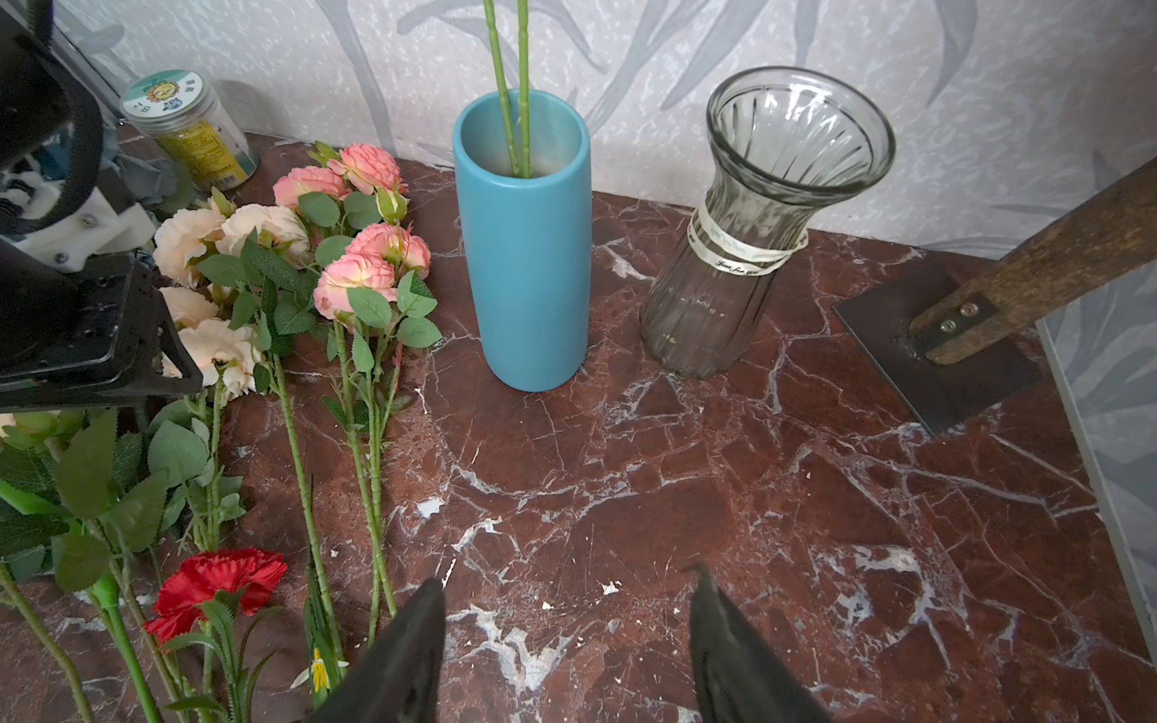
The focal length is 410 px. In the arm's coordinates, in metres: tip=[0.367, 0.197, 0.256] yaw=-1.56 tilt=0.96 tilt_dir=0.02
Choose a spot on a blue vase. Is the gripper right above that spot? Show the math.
Blue vase: pixel (526, 250)
Where the gripper would land: (569, 599)
Offset right in the picture ≈ -0.024 m
Offset up in the picture ≈ 0.159 m
Picture right, in the arm's axes = (cos(yaw), sin(yaw)) = (cos(-1.56), sin(-1.56)) = (0.011, -1.000)
Picture up, in the arm's axes = (-sin(yaw), cos(yaw)) = (1.000, 0.011)
Move = offset right * picture right + offset up * picture up = -0.024 * (0.011, -1.000) + 0.159 * (1.000, 0.011) = (0.159, 0.026) m
New position = tip + move = (0.367, 0.197) + (0.159, 0.026) = (0.526, 0.223) m
Length of the move = sqrt(0.159^2 + 0.026^2) = 0.161 m
Lined up (within 0.02 m)? 0.161 >= 0.02, so no
